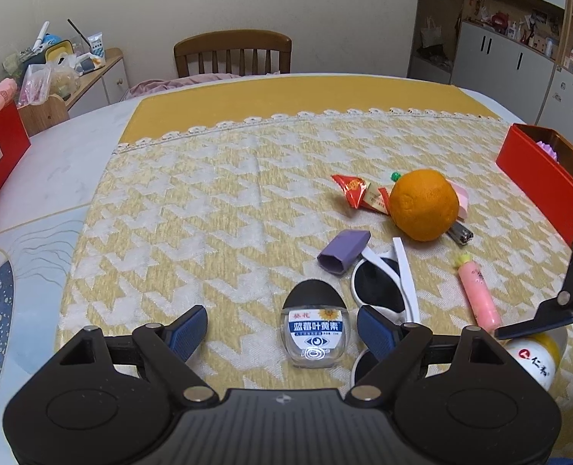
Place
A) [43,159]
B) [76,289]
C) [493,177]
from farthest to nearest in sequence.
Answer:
1. [43,159]
2. [493,177]
3. [76,289]

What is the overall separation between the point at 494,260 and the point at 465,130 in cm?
26.6

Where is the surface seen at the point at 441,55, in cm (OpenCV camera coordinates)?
(160.8, -185.7, 223.0)

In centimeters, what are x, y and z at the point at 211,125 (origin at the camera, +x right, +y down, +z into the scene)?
(-9.3, -13.4, 33.1)

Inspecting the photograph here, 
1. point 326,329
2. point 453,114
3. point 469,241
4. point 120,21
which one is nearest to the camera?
point 326,329

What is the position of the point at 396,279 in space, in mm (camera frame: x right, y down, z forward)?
(70, 30, 172)

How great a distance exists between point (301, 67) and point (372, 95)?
82.0 cm

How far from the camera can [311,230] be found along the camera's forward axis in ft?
0.702

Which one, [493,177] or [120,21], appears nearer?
[493,177]

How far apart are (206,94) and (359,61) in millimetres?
1006

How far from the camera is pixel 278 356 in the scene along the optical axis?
0.148 metres

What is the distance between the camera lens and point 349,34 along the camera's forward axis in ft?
3.272

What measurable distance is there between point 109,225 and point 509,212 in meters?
0.394

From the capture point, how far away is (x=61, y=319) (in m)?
0.153

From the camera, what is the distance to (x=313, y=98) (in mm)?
388

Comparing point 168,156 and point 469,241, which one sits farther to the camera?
point 168,156

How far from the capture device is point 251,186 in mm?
247

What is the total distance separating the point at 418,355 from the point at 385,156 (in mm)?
254

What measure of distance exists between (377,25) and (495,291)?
1287 millimetres

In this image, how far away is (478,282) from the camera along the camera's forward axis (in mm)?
165

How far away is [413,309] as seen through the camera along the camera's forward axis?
0.160 meters

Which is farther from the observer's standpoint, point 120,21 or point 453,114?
point 120,21

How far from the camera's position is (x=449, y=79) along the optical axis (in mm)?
2114
